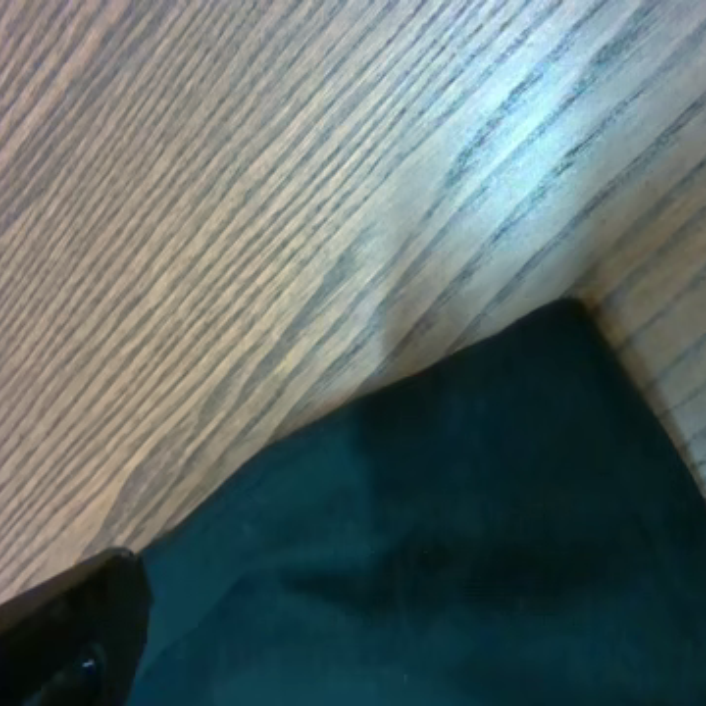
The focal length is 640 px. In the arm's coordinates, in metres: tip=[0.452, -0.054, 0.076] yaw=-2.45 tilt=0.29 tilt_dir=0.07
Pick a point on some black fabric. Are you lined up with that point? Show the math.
Black fabric: pixel (459, 552)
Spot straight below the gripper: (515, 405)
Error right in the image ~ -0.015 m
Error up in the image ~ -0.046 m
Image right, in the arm's axes = (cos(yaw), sin(yaw)) = (cos(-2.45), sin(-2.45)) = (-0.770, -0.638)
Image up, in the arm's axes = (-sin(yaw), cos(yaw)) = (0.638, -0.770)
Move = error right * image right + error up * image up = -0.015 * (-0.770, -0.638) + (-0.046) * (0.638, -0.770) = (-0.018, 0.045) m
Target = tip + move = (0.452, -0.054) + (-0.018, 0.045) = (0.434, -0.009) m
Length of the move = sqrt((-0.018)**2 + 0.045**2) = 0.048 m
Lined up (within 0.02 m)? 0.048 >= 0.02, so no
